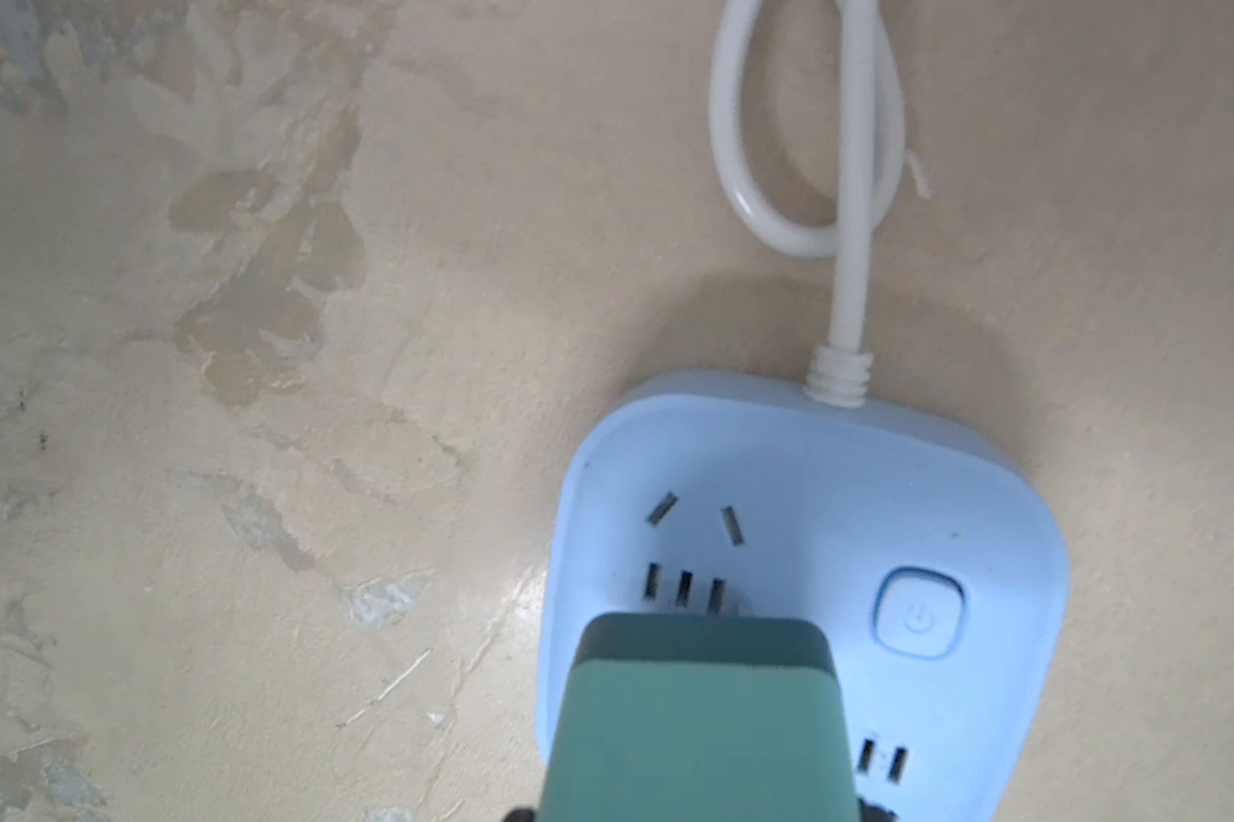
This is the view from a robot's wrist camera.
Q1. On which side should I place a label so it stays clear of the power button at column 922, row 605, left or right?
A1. Left.

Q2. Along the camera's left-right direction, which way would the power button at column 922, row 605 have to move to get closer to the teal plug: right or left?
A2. Left.

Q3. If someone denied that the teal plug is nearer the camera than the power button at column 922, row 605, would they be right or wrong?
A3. Wrong.

